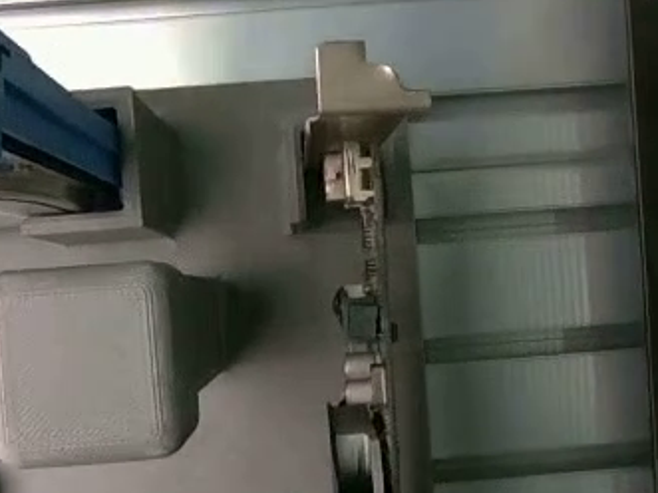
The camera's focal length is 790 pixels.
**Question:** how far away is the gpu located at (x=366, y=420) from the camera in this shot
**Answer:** 17.9 cm

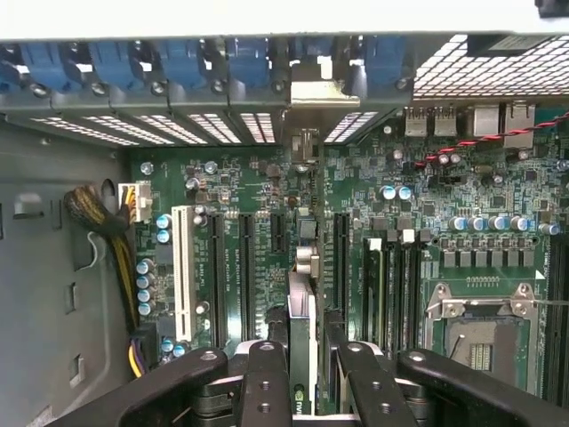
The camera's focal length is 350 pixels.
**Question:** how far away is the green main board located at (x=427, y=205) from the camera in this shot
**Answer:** 22.9 cm

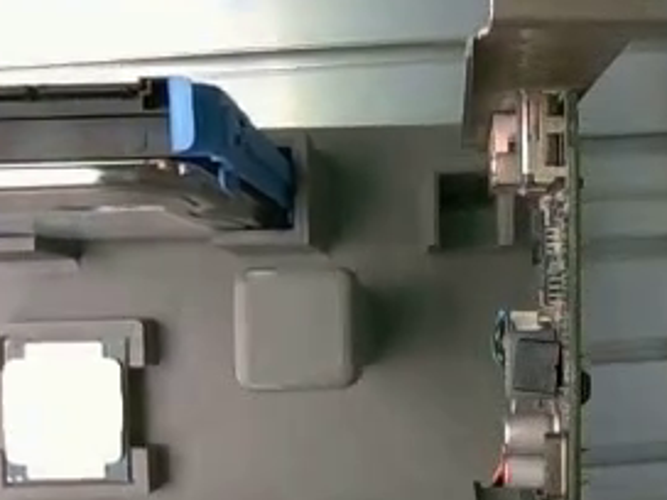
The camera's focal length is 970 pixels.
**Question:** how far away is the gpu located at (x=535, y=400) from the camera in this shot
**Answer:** 14.9 cm

